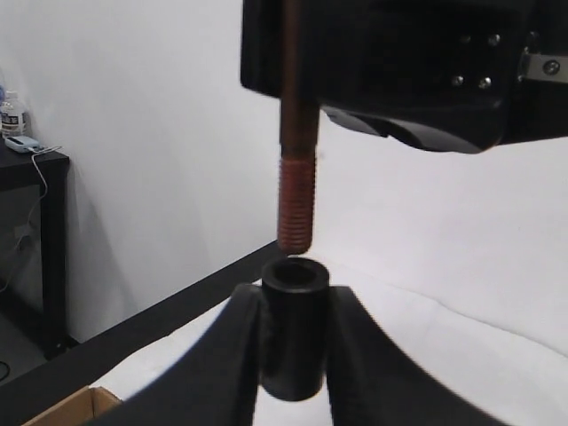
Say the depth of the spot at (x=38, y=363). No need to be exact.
About 144 centimeters
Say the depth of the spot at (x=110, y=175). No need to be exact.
About 119 centimeters
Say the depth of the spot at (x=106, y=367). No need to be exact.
About 56 centimeters
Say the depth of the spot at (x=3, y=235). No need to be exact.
About 153 centimeters
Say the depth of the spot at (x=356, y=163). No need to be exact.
About 81 centimeters
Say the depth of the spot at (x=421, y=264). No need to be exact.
About 80 centimeters
